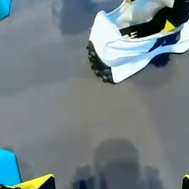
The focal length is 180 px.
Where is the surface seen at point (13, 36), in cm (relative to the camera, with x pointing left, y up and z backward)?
(21.6, 15.5, -41.6)

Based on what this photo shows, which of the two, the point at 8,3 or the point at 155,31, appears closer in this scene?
the point at 155,31

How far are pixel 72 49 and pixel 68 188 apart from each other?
26.6 centimetres

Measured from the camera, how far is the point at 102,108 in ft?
0.981

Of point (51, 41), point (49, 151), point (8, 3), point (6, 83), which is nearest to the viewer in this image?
point (49, 151)

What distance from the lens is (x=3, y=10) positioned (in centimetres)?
44.0

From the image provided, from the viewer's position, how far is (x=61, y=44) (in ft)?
1.224

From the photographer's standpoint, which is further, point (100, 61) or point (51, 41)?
point (51, 41)

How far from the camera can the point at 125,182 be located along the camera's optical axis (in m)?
0.244

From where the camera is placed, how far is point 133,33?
309mm

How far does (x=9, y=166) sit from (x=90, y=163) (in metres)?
0.136

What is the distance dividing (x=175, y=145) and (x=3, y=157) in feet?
0.924

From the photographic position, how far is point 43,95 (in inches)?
12.84

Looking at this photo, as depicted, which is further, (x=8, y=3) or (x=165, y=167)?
(x=8, y=3)

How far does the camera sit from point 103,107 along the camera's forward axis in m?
0.300

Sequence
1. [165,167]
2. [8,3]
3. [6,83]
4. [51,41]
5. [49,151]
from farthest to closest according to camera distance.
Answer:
[8,3] > [51,41] > [6,83] > [49,151] > [165,167]

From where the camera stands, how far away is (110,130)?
281mm

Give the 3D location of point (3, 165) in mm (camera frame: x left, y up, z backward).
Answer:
(147, -106, -234)

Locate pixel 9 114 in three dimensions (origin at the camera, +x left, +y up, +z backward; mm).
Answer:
(169, -35, -321)

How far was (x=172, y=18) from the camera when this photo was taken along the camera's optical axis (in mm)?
228

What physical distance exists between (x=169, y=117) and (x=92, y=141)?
0.135m

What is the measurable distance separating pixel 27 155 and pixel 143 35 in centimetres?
30.2

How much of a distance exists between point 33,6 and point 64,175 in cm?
45.6
